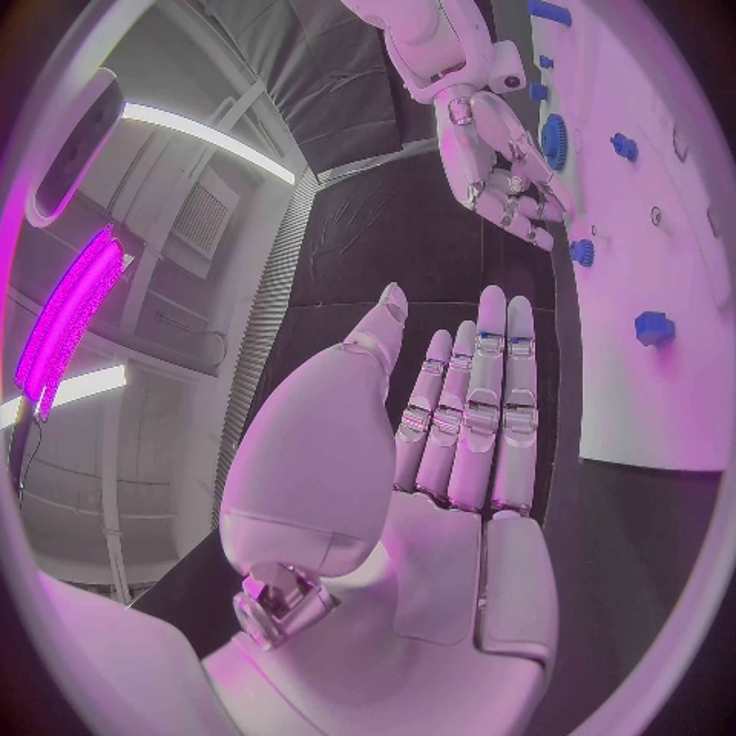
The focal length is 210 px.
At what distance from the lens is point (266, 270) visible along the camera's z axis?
1.49 meters

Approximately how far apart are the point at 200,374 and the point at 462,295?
1.88m

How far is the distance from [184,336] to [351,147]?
177.8 centimetres

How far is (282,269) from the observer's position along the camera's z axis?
4.357 ft

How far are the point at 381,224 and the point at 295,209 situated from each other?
3.323 ft

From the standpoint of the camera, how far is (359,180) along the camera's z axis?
42.40 inches

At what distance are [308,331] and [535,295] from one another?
971 mm

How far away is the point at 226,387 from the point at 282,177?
1.46 meters

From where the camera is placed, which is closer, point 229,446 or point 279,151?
point 229,446

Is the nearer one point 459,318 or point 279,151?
point 459,318

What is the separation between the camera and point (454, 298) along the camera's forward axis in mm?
659

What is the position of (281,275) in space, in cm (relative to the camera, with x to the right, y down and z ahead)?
(-62.7, -53.2, 132.4)

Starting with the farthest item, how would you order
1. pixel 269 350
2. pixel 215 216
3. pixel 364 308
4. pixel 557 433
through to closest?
pixel 215 216, pixel 269 350, pixel 364 308, pixel 557 433

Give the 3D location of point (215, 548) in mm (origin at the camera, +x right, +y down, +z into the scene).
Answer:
(-528, 483, 493)

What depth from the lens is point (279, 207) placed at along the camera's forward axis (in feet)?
5.53

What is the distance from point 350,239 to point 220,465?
1.57m

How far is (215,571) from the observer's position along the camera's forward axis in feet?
1.55

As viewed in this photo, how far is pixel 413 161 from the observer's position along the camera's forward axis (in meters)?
0.89

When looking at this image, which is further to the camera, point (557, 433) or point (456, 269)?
point (456, 269)

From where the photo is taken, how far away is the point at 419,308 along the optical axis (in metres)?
0.73

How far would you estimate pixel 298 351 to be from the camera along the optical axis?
3.409 feet

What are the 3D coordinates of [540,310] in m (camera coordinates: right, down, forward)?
(0.512, -0.145, 0.502)

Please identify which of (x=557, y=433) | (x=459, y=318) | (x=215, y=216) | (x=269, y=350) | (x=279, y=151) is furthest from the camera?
(x=279, y=151)
